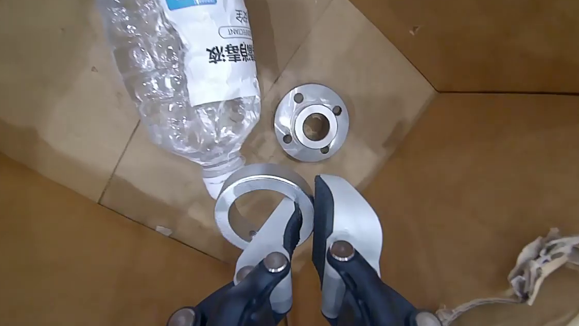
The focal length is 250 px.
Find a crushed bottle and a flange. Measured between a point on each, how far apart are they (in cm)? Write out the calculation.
Crushed bottle: pixel (167, 38), depth: about 12.2 cm
Flange: pixel (311, 121), depth: about 19.7 cm
Gap in the image plane: about 7.6 cm
Depth gap = 19.7 - 12.2 = 7.5 cm
Distance = sqrt(gap in the image plane^2 + depth gap^2) = sqrt(7.6^2 + 7.5^2) = 10.7 cm
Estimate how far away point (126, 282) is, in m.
0.162
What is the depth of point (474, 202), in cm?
13.1
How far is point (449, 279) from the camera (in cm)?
12.2
